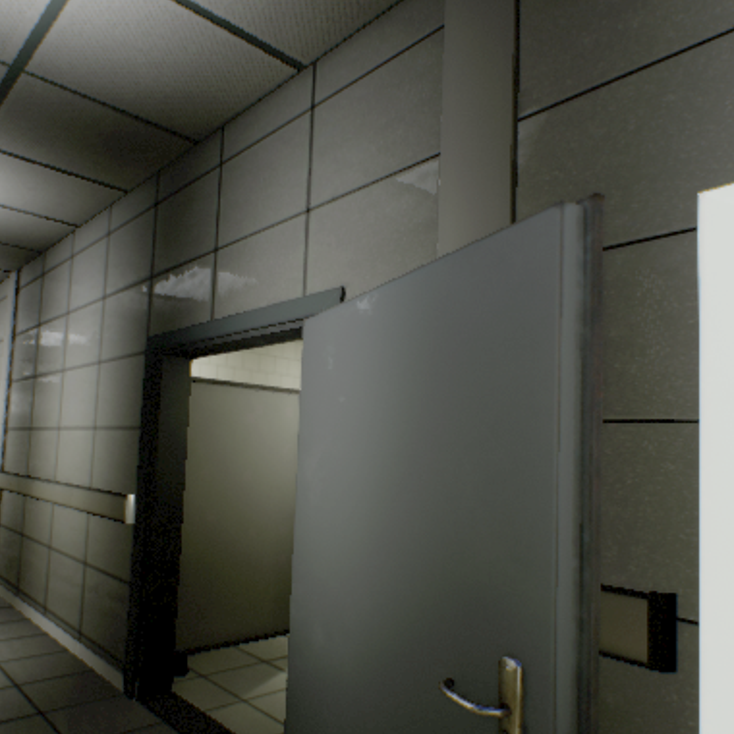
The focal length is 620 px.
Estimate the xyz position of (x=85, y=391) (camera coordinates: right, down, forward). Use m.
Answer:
(-2.17, 0.20, 4.67)

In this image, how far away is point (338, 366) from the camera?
7.34ft

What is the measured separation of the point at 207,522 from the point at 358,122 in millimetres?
2672

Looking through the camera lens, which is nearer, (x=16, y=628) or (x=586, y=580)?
(x=586, y=580)

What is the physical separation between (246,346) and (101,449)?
1.73m

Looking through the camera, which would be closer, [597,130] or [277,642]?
[597,130]

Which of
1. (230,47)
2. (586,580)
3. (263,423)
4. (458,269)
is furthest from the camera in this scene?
(263,423)

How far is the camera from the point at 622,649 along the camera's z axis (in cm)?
156

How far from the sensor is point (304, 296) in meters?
2.75

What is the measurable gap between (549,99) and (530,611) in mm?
1534

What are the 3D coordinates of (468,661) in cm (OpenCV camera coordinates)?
(24, 70, 143)

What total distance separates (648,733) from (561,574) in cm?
67

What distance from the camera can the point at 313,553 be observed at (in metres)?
2.27

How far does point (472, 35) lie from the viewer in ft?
7.30

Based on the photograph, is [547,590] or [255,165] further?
[255,165]

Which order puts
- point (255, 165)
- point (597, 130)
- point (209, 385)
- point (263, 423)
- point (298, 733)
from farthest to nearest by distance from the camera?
point (263, 423) → point (209, 385) → point (255, 165) → point (298, 733) → point (597, 130)

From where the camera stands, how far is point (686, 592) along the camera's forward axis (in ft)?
4.97

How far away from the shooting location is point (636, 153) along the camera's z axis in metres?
1.77

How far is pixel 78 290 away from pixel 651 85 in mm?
4553

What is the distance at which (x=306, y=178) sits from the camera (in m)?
2.89

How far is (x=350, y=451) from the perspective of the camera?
6.84 ft

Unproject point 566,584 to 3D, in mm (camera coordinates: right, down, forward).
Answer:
(400, 441, 1234)

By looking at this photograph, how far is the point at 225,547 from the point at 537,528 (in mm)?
3233
